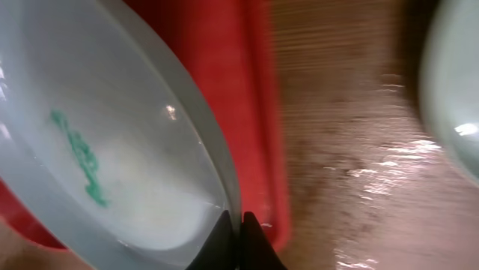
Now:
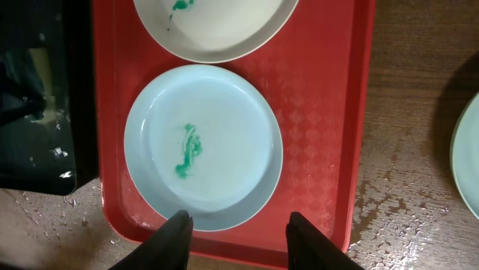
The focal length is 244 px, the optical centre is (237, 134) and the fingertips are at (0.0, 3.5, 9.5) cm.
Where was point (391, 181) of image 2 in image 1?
[339, 134]
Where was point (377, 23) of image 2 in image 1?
out of view
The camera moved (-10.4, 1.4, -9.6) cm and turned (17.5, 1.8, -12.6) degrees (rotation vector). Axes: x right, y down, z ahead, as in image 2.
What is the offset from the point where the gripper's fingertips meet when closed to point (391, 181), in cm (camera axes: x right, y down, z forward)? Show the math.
Match in image 1: (339, 134)
Lens distortion: small
With the camera's turn undone = (339, 134) rotated by (-17.5, -1.8, 12.6) degrees = (325, 233)
Parallax in x = 325 - 391 = -66 px
Pixels from centre = 325 - 237 = 88 px
Depth = (focal length * move right - pixels from centre * move ahead) / parallax = (244 * (-10.4) - 88 * (-9.6)) / (-66) = (-2537.6 - (-844.8)) / (-66) = -1692.8 / (-66) = 25.6 cm
Right of the camera: about 16.5 cm
Down from the camera: about 5.0 cm
From the fingertips = (right, down, depth) - fingertips = (16.5, 5.0, 25.6) - (0.0, 3.5, 9.5) = (16.5, 1.5, 16.1) cm
Between the fingers? no
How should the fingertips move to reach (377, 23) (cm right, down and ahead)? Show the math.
Match in image 1: out of view, so can't triangulate
Depth by eye: about 23.4 cm
Right of the camera: about 13.6 cm
Down from the camera: about -10.7 cm
From the fingertips = (right, down, depth) - fingertips = (13.6, -10.7, 23.4) - (0.0, 3.5, 9.5) = (13.6, -14.2, 13.9) cm
Between the fingers? no
